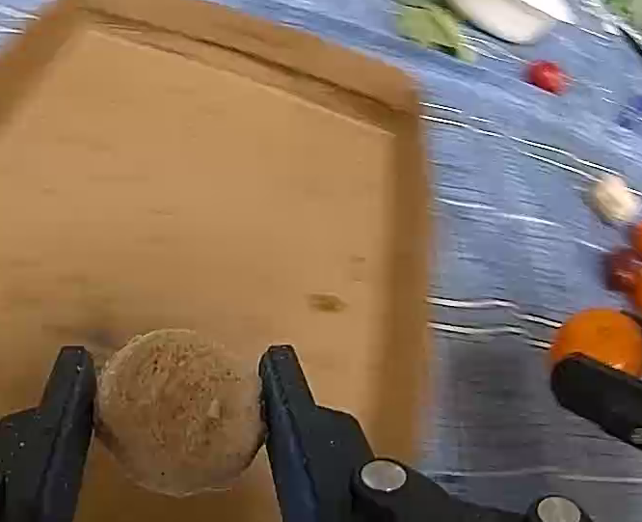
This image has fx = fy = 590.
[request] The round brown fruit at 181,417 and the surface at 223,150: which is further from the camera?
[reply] I'd go with the surface at 223,150.
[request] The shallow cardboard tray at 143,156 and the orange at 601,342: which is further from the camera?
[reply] I'd go with the shallow cardboard tray.
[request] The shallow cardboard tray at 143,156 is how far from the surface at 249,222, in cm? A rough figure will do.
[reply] Looks like 6 centimeters.
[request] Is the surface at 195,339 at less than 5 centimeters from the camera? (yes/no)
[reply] No.
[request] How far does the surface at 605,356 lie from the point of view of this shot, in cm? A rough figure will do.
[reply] 18 centimeters.
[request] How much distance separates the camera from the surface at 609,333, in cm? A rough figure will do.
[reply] 18 centimeters, roughly.
